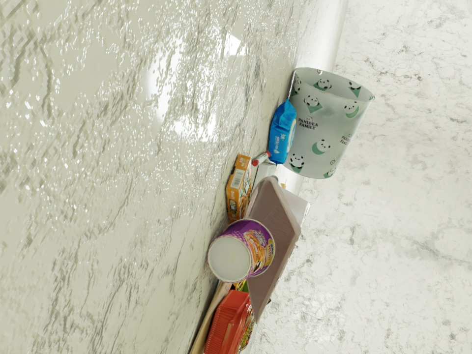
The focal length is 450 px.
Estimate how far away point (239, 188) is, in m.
0.83
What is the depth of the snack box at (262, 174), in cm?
113.8
